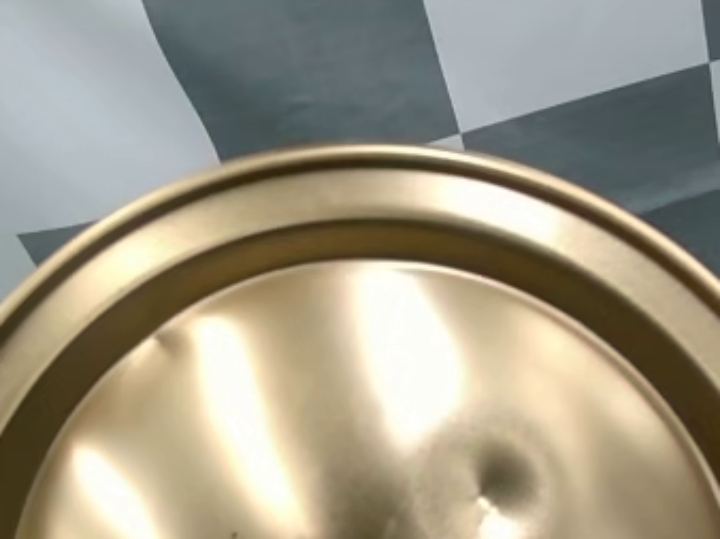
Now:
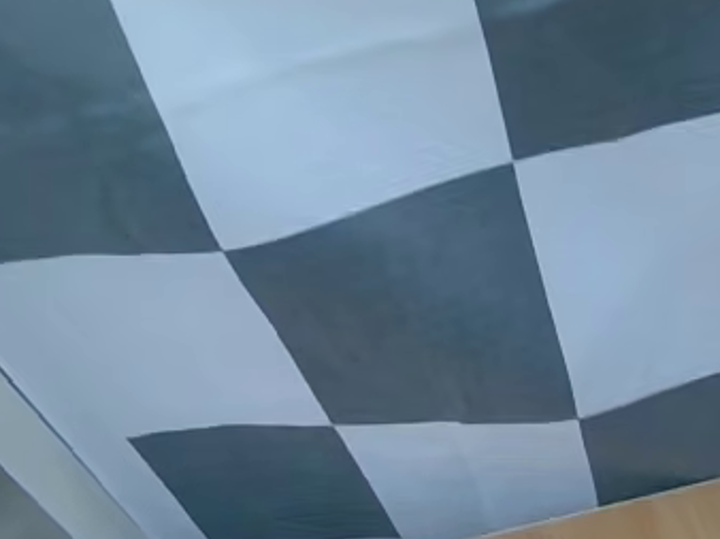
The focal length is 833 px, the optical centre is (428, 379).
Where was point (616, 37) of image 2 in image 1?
hidden
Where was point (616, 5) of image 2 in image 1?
hidden
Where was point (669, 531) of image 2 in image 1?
out of view
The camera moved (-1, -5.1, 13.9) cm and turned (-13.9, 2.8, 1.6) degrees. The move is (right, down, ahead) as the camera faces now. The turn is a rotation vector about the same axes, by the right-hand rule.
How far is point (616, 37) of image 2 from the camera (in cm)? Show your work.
Match in image 1: hidden, so can't triangulate
Depth by eye ≈ 38.3 cm
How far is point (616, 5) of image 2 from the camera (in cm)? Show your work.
Match in image 1: hidden, so can't triangulate
Depth by eye ≈ 37.4 cm
